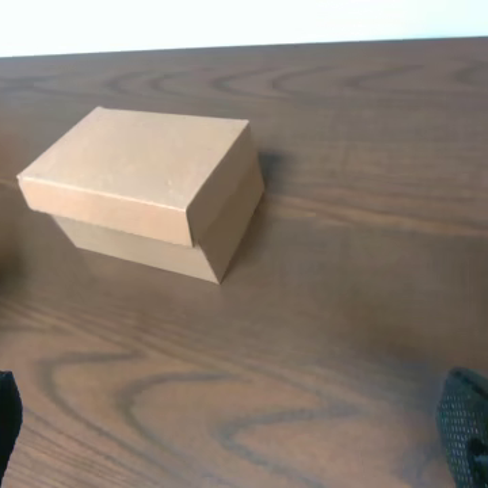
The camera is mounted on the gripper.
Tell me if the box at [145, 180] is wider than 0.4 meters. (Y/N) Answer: N
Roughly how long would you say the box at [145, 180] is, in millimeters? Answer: 224 millimeters
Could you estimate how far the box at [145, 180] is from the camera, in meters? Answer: 0.387 meters
